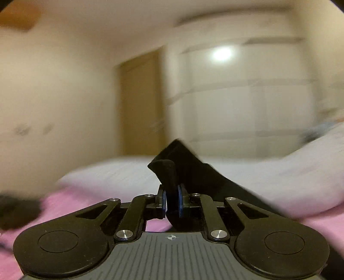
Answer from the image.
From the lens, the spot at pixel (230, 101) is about 1.93 m away.
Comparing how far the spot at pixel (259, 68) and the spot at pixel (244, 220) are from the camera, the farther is the spot at pixel (259, 68).
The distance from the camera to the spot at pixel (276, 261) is 0.04 m.
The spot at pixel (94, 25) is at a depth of 1.78 m.
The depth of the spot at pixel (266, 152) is 1.75 m.
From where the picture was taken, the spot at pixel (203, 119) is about 2.08 m away.
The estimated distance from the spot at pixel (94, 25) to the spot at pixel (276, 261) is 2.94 m.
